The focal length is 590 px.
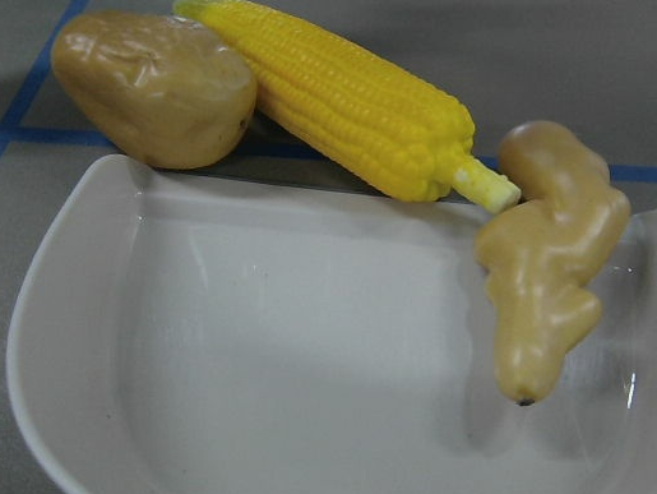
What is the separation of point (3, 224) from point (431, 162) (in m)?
0.19

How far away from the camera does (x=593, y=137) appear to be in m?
0.29

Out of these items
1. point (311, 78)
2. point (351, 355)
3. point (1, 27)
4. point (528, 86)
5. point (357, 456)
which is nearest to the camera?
point (357, 456)

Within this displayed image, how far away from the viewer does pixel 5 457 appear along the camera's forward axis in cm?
20.3

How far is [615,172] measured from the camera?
0.28 meters

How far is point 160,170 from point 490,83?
176 mm

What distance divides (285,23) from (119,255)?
0.413 feet

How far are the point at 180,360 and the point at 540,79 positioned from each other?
0.23 m

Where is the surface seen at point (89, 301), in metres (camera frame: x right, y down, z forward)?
(-0.089, 0.021, 0.225)

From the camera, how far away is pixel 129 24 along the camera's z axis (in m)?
0.25

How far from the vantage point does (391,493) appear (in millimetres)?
192

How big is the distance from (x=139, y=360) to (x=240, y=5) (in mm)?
170

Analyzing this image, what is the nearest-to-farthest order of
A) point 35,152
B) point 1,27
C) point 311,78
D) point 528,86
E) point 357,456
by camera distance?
point 357,456 < point 311,78 < point 35,152 < point 528,86 < point 1,27

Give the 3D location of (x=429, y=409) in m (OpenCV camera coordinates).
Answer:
(0.036, 0.058, 0.209)

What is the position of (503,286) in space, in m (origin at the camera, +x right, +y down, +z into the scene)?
(0.063, 0.014, 0.211)

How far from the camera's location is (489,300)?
23.5cm

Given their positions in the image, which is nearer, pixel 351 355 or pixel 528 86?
pixel 351 355

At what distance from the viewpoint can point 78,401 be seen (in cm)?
20.2

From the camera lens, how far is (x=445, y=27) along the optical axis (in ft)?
1.14

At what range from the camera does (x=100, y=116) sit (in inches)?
10.15

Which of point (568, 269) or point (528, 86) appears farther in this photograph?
point (528, 86)

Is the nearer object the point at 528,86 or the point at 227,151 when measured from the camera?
the point at 227,151

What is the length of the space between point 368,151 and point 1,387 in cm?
16.4
